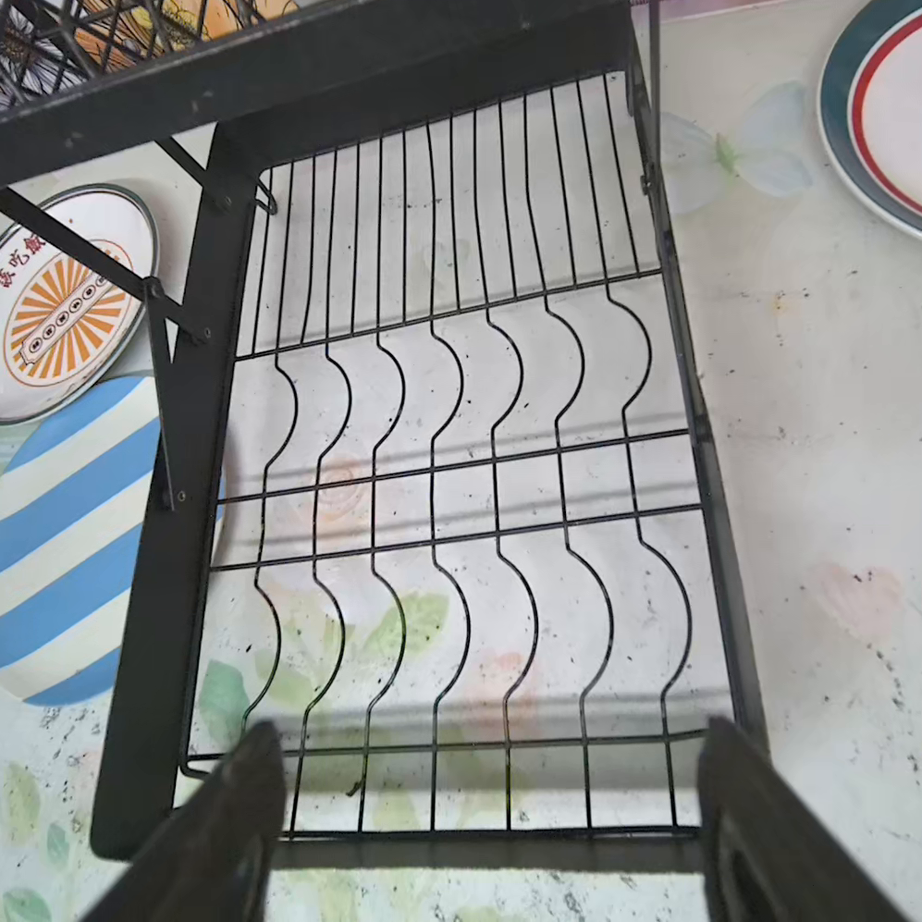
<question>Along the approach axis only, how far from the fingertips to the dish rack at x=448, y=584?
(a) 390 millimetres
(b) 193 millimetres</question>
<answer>b</answer>
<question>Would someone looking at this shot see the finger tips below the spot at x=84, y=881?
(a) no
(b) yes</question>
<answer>a</answer>
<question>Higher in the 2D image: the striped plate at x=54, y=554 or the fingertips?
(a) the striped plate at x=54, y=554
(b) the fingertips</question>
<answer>a</answer>
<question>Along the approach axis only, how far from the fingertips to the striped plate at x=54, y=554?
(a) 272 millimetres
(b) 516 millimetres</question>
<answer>a</answer>
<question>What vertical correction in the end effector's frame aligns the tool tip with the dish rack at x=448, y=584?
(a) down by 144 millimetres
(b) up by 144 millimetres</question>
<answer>a</answer>
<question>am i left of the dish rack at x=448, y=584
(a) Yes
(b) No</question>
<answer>b</answer>
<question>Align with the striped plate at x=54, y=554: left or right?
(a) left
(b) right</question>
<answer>a</answer>
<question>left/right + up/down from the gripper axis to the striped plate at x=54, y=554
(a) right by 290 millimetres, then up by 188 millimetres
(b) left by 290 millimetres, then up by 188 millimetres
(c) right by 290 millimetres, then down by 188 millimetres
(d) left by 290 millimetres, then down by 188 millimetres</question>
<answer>d</answer>
